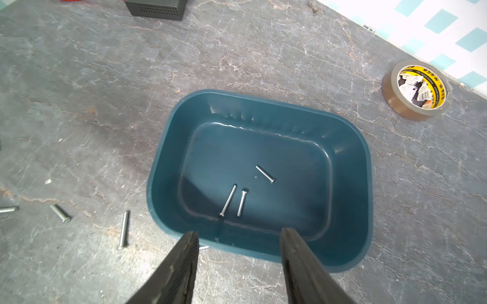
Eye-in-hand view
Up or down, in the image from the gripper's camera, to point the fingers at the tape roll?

up

